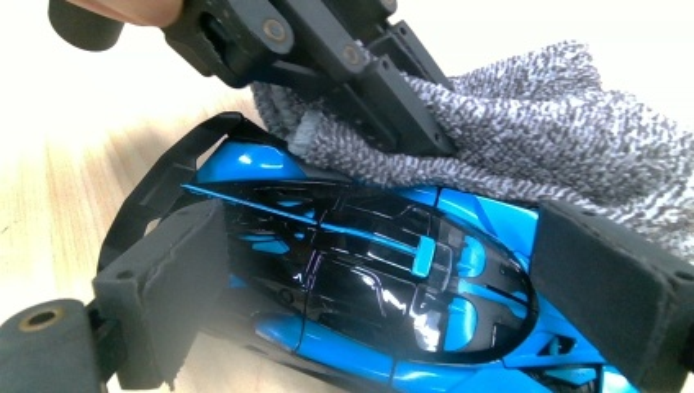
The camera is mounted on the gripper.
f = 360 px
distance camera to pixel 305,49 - 8.6 centimeters
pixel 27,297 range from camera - 12.8 centimeters
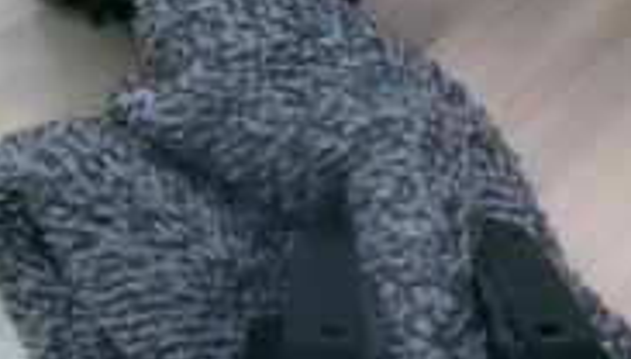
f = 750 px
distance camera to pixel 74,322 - 9.5 centimeters
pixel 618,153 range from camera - 14.4 centimeters
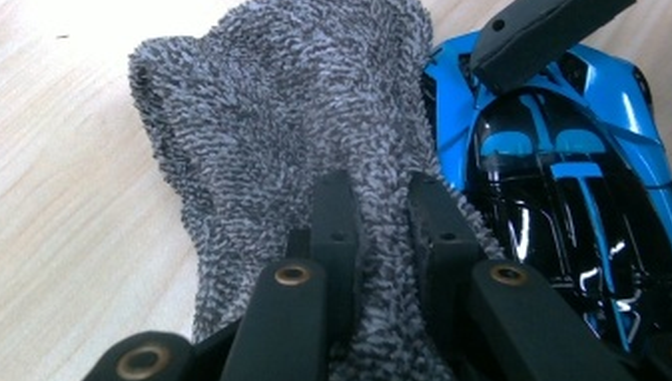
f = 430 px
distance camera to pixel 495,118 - 11.9 centimeters
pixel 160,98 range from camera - 10.4 centimeters
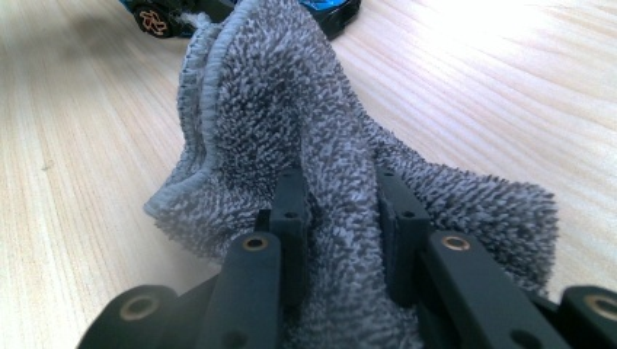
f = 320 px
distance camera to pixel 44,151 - 15.7 centimeters
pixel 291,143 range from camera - 10.1 centimeters
